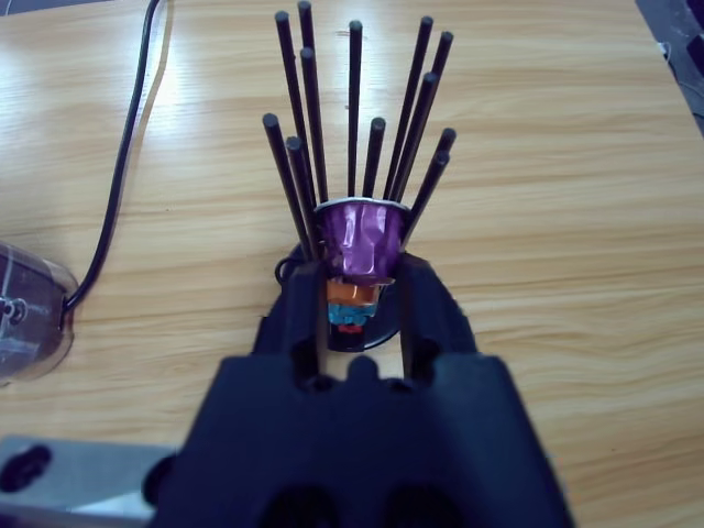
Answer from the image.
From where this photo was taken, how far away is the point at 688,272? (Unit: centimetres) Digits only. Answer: 29.5
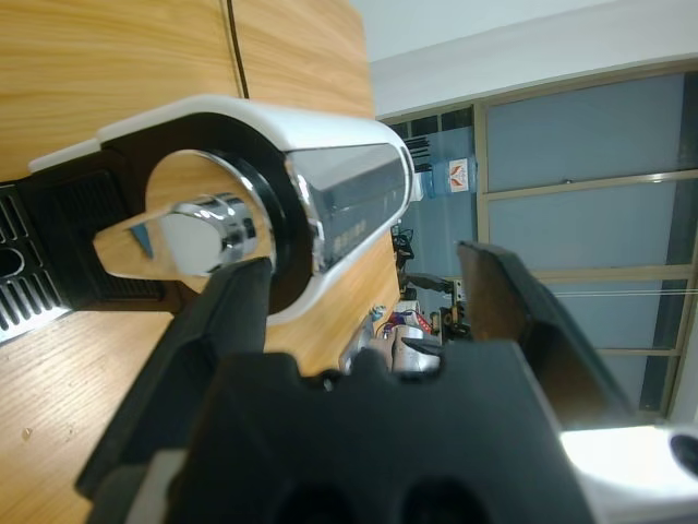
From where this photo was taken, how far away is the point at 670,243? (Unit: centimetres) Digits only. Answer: 217.1
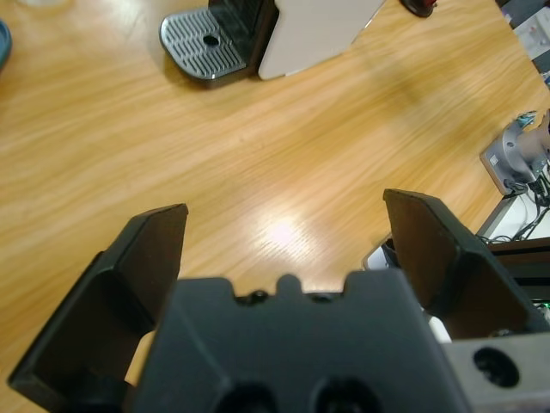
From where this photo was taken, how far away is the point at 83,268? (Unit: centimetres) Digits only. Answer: 22.8
